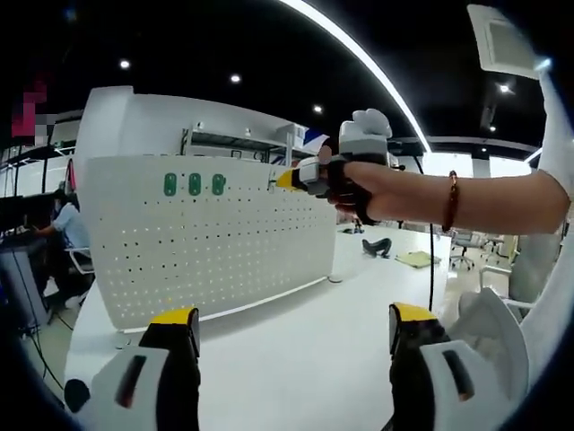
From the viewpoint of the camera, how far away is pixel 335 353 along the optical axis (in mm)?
300

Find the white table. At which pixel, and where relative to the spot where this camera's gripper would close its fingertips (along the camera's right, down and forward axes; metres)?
[296, 359], offset (0.012, 0.211, 0.162)

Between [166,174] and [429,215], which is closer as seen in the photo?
[429,215]

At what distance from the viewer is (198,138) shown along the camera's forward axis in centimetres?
213.5

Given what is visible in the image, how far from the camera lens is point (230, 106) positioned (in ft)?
8.728

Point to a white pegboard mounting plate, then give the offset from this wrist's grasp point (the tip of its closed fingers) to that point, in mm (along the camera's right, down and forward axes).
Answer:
[215,242], offset (-161, 0, 263)

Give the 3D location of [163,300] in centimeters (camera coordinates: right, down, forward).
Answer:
(-27.4, 17.3, 31.3)

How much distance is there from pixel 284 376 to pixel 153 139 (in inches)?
114.23

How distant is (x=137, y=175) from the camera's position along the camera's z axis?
0.853 ft

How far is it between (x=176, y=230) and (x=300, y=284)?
0.406 m

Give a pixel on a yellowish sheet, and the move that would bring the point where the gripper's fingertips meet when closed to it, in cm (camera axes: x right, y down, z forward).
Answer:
[417,259], offset (66.5, 15.5, 69.7)

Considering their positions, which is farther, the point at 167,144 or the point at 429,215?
the point at 167,144

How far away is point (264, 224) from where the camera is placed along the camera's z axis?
0.466 meters

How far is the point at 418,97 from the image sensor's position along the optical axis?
7.838ft

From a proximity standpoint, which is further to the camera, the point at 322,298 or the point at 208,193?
the point at 322,298

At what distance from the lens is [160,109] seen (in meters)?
1.920

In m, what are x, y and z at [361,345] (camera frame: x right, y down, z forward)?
(0.149, 0.263, 0.315)

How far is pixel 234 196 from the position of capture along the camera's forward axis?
0.404 metres

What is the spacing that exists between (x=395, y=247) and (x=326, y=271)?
0.702m

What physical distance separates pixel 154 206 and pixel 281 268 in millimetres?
363
